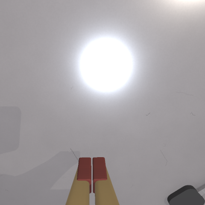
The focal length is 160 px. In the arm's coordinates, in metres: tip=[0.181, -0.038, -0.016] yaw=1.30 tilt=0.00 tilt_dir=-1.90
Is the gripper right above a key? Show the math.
Key: at (195, 194)
Spot straight below the gripper: (91, 140)
Gap right in the picture: about 0.085 m
Gap up in the picture: about -0.050 m
Picture right, in the arm's axes = (cos(yaw), sin(yaw)) = (cos(1.30), sin(1.30)) = (0.267, 0.964)
Picture up, in the arm's axes = (-sin(yaw), cos(yaw)) = (-0.964, 0.267)
Move = gap right * picture right + gap up * picture up = 0.085 * (0.267, 0.964) + (-0.050) * (-0.964, 0.267) = (0.071, 0.069) m
Goal = tip + move = (0.181, -0.038) + (0.071, 0.069) = (0.252, 0.031) m
Length of the move = sqrt(0.071^2 + 0.069^2) = 0.099 m
Lined up (within 0.02 m)? 0.099 >= 0.02, so no
